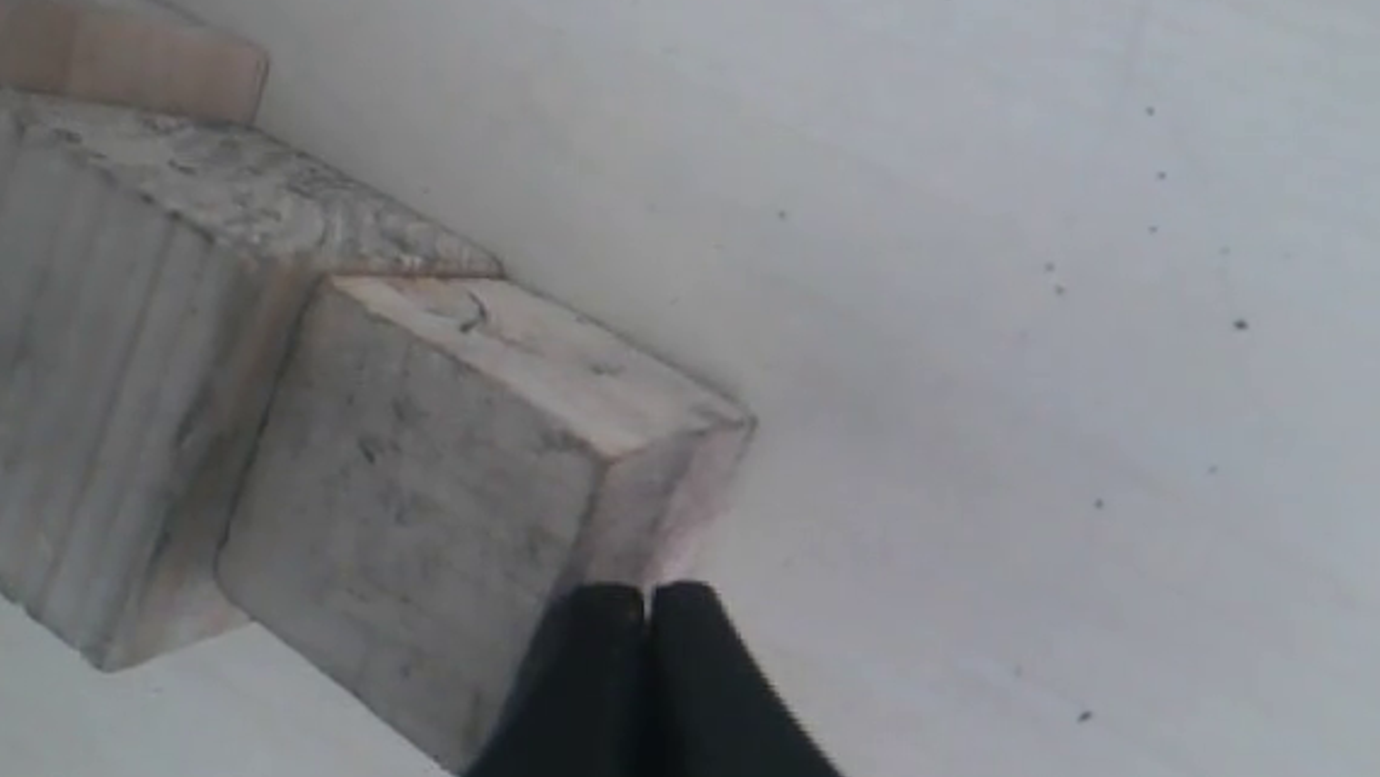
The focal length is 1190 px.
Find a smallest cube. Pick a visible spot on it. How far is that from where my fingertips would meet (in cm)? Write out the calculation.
Where the fingertips would meet: pixel (635, 657), depth ≈ 12.0 cm
Smallest cube: pixel (449, 509), depth ≈ 11.9 cm
Ahead = object depth − fingertip depth = 11.9 − 12.0 = -0.1 cm
Right of the fingertips ≈ -1.9 cm
Down from the fingertips ≈ -1.5 cm
Total distance = √(ahead² + right² + down²) = √((-0.1)² + (-1.9)² + (-1.5)²) = 2.4 cm
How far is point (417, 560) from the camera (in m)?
0.12
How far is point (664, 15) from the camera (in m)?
0.15
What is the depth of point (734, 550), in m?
0.15
